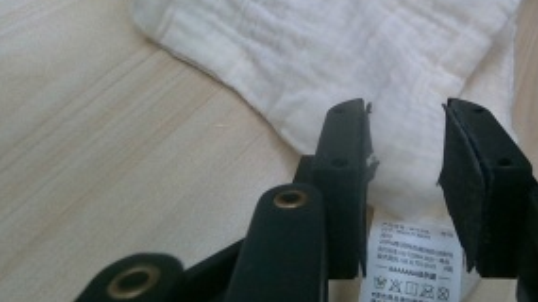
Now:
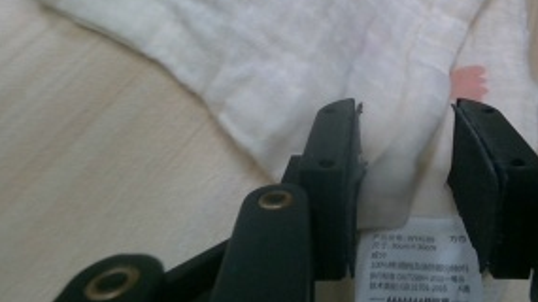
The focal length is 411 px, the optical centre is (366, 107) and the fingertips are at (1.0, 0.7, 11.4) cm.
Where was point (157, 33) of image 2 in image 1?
[233, 67]
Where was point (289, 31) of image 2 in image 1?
[332, 66]
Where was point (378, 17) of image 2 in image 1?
[397, 65]
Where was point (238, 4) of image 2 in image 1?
[295, 48]
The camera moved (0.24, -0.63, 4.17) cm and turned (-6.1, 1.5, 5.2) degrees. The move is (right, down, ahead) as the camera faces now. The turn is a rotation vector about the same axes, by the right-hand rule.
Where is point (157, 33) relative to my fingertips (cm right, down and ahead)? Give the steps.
Match in image 1: (233, 67)
Lens distortion: small
With the camera's turn undone = (233, 67) rotated by (6.1, -1.5, -5.2) degrees = (214, 35)
Parallax in x = 214 - 157 = 57 px
Pixels from centre = 214 - 366 = -152 px
Depth = (focal length * move right - pixels from centre * move ahead) / parallax = (411 * 0.24 - (-152) * 4.17) / 57 = (98.64 - (-633.84)) / 57 = 732.48 / 57 = 12.9 cm
Right of the camera = (x - centre x) * depth / focal length = (157 - 366) * 12.9 / 411 = -6.6 cm
Down from the camera = (y - centre y) * depth / focal length = (33 - 107) * 12.9 / 411 = -2.3 cm
From the fingertips = (right, down, depth) - fingertips = (-6.6, -2.3, 12.9) - (1.0, 0.7, 11.4) = (-7.6, -3.0, 1.5) cm
Would closing now pinch that exact spot? no
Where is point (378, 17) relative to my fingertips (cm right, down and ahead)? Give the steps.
Match in image 1: (397, 65)
Lens distortion: small
With the camera's turn undone = (397, 65) rotated by (6.1, -1.5, -5.2) degrees = (381, 18)
Parallax in x = 381 - 378 = 3 px, too small to triangulate
Estimated depth ~ 14.4 cm
Right of the camera = (x - centre x) * depth / focal length = (378 - 366) * 14.4 / 411 = 0.4 cm
Down from the camera = (y - centre y) * depth / focal length = (17 - 107) * 14.4 / 411 = -3.2 cm
From the fingertips = (right, down, depth) - fingertips = (0.4, -3.2, 14.4) - (1.0, 0.7, 11.4) = (-0.6, -3.9, 3.0) cm
Would closing now pinch that exact spot? no
